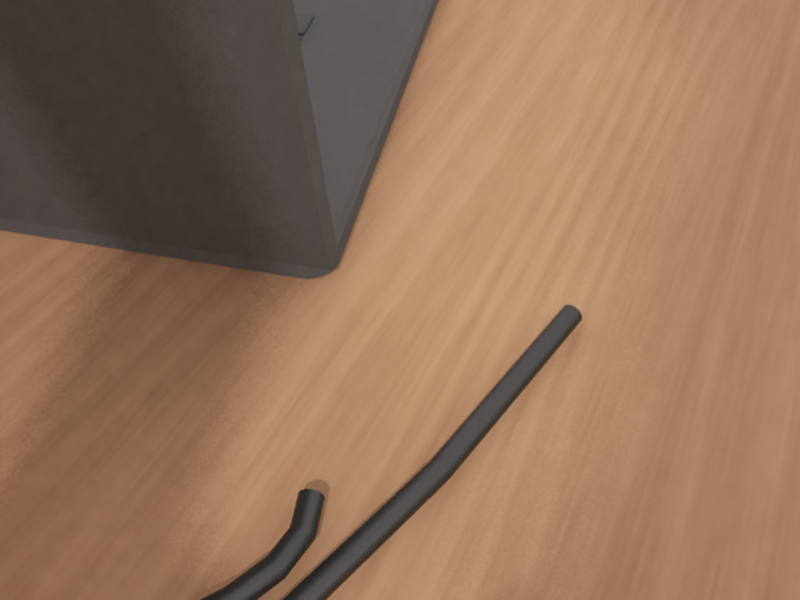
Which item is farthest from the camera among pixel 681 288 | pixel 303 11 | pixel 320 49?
pixel 303 11

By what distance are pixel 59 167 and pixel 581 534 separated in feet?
0.54

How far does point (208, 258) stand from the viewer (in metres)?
0.24

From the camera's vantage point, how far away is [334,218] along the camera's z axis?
0.24 meters

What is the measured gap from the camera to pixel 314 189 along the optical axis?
0.660ft

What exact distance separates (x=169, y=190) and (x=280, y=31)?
0.238 ft

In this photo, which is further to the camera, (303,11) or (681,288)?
(303,11)

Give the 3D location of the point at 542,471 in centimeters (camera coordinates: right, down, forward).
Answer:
(3.5, 4.2, 19.7)

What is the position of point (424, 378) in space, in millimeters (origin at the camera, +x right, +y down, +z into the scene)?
(7, 21, 216)

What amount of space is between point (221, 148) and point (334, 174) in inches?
2.70

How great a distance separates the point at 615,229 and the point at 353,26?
143mm

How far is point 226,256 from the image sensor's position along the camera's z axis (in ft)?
0.79

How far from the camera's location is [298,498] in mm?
185

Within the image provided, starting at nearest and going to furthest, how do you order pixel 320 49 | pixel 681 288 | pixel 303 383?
pixel 303 383 < pixel 681 288 < pixel 320 49

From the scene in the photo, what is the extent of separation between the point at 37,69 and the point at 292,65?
2.44 inches

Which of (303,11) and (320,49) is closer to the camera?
(320,49)

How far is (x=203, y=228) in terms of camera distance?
0.23 metres

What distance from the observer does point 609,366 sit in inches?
8.68

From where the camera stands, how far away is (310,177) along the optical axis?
0.646 ft

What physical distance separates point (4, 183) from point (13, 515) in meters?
0.10

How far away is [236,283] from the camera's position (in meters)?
0.24

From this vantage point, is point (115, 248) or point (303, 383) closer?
point (303, 383)

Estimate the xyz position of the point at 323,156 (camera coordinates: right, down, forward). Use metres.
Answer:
(-0.025, -0.047, 0.265)
